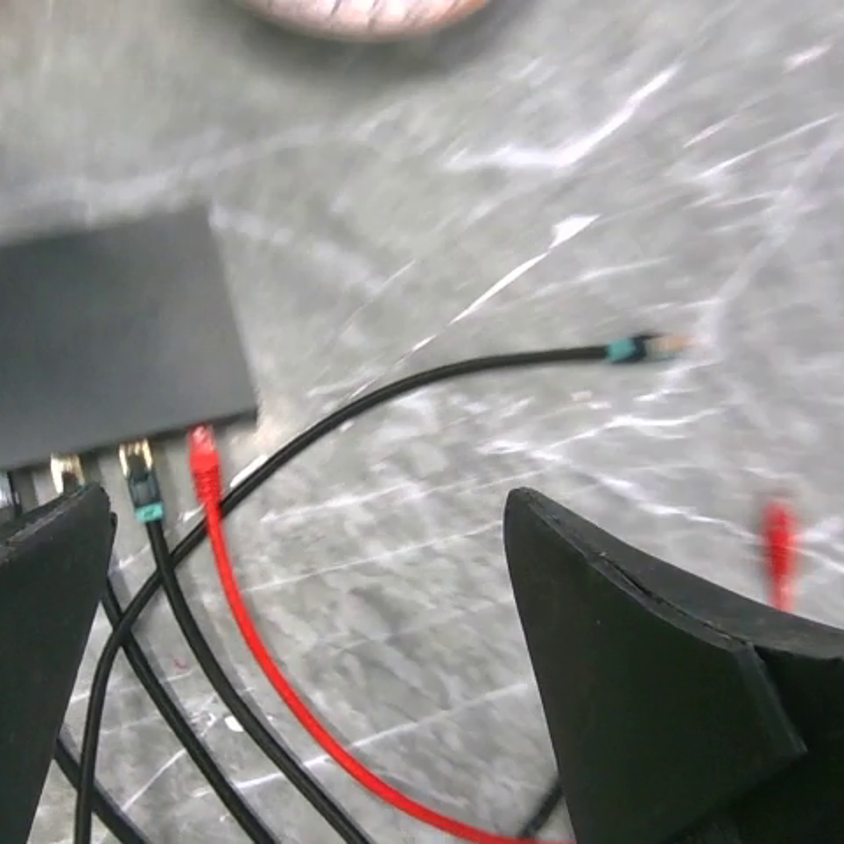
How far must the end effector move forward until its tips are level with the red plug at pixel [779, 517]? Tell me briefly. 10 cm ahead.
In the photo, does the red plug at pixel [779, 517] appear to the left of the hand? no
